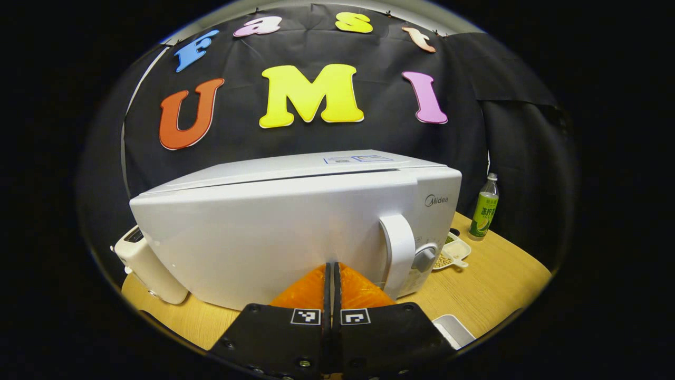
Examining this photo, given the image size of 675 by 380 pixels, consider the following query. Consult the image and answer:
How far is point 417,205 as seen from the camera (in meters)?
0.130

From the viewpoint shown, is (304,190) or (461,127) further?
(461,127)

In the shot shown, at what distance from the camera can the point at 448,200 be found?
138 millimetres

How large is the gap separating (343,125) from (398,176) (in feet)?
1.489

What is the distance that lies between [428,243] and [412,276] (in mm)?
71

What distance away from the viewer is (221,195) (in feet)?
0.337

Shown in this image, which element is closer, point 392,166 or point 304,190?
point 304,190

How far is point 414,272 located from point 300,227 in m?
0.167

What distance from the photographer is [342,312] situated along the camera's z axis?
6.4 cm

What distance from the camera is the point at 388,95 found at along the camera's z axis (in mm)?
498

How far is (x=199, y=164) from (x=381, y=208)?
1.832 feet

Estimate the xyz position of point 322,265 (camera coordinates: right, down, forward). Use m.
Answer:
(-0.012, 0.072, 0.133)

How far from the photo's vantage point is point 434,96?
1.659ft

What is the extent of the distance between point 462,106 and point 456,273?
0.772 meters

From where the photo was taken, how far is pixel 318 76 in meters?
0.448

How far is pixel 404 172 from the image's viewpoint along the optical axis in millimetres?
131

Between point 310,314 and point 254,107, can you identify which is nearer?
point 310,314

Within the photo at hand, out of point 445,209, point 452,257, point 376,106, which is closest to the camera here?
point 445,209

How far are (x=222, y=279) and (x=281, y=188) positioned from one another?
0.456ft

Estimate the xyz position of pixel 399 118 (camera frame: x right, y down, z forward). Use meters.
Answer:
(0.227, -0.300, 0.521)

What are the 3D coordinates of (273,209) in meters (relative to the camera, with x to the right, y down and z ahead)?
(-0.043, 0.014, 0.110)

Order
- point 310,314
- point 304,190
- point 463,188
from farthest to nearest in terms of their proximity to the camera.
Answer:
point 463,188, point 304,190, point 310,314

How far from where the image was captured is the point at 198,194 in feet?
0.332
